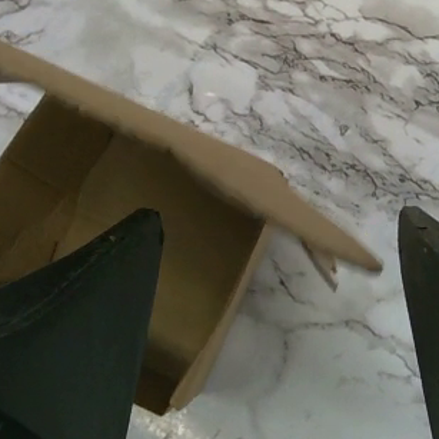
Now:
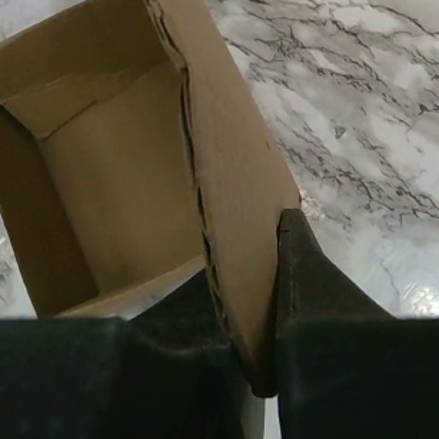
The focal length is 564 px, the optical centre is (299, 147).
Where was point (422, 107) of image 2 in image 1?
[417, 103]
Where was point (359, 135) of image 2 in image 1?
[361, 131]
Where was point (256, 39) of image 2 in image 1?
[263, 54]
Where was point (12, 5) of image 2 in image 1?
[43, 40]
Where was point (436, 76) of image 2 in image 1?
[428, 74]
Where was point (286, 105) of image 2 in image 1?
[293, 109]
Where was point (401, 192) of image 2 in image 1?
[403, 179]
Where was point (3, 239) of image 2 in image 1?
hidden
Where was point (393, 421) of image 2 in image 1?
on the gripper
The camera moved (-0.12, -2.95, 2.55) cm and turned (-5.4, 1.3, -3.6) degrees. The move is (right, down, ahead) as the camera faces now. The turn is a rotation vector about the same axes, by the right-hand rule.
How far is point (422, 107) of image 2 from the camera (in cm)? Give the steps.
In image 1: (417, 103)
Lens distortion: small
With the camera's turn undone = (417, 103) rotated by (5.4, -1.3, 3.6) degrees = (409, 57)
Shift in y = 57 - 107 = -50 px
Pixels from centre = 57 - 147 = -90 px
Depth = (focal length * move down - pixels from centre * move ahead) / shift = (564 * (-2.95) - (-90) * 2.55) / (-50) = (-1663.8 - (-229.5)) / (-50) = -1434.3 / (-50) = 28.7 cm
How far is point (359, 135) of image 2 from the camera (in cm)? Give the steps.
In image 1: (361, 131)
Lens distortion: small
With the camera's turn undone = (361, 131) rotated by (5.4, -1.3, 3.6) degrees = (351, 81)
Shift in y = 81 - 135 = -54 px
Pixels from centre = 81 - 147 = -66 px
Depth = (focal length * move down - pixels from centre * move ahead) / shift = (564 * (-2.95) - (-66) * 2.55) / (-54) = (-1663.8 - (-168.3)) / (-54) = -1495.5 / (-54) = 27.7 cm
